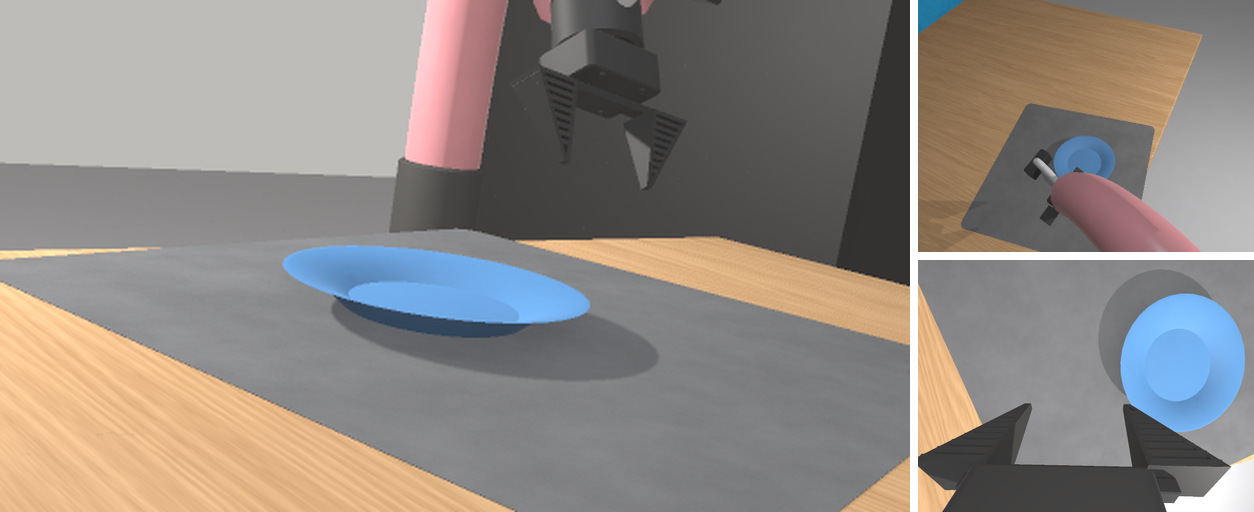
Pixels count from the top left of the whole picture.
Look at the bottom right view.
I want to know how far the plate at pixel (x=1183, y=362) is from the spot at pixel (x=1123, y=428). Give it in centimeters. 10.9 cm
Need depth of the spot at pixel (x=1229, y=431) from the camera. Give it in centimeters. 21.3 cm
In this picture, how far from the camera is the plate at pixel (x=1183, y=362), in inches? 7.5 in
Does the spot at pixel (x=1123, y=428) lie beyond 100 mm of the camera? yep
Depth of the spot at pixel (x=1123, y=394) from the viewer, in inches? 7.4 in
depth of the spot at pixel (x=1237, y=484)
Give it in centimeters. 100.6 cm
